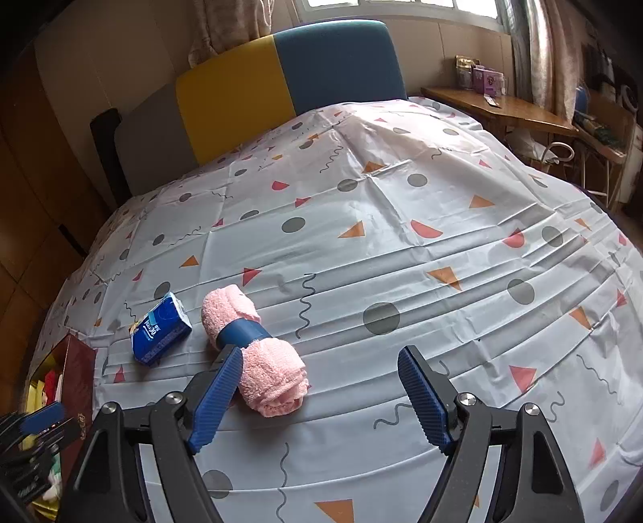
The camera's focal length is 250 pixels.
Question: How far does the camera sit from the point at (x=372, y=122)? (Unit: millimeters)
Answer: 369 millimeters

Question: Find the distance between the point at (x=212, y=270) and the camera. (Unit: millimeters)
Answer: 287 millimeters

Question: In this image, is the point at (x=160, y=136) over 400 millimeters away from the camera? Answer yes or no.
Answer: yes

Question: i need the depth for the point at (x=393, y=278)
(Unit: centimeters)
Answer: 22.0 centimeters

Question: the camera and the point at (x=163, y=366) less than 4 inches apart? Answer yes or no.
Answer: no

